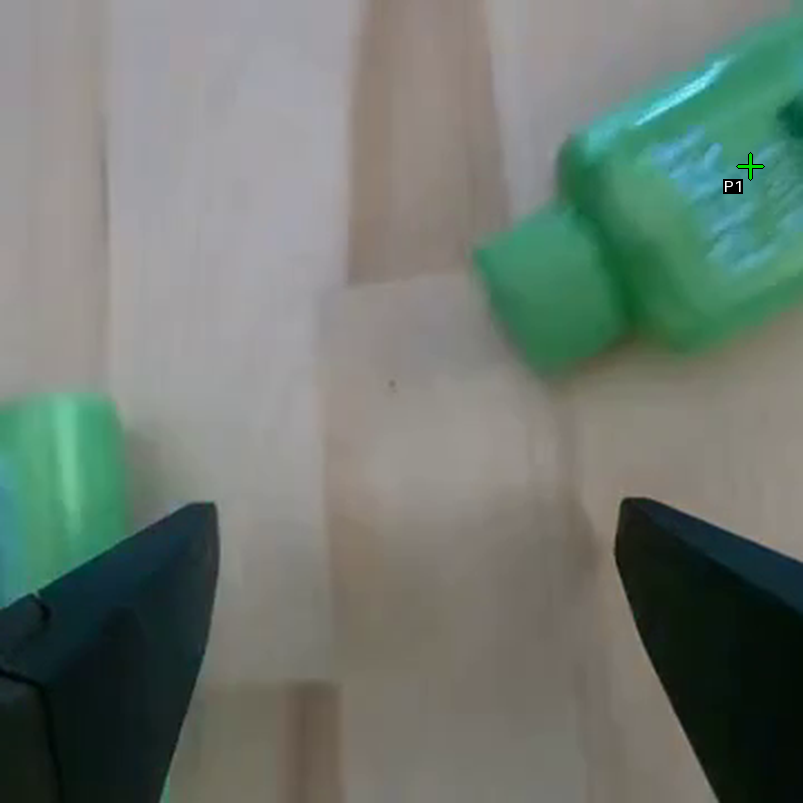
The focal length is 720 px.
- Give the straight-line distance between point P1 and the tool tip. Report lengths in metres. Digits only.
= 0.065
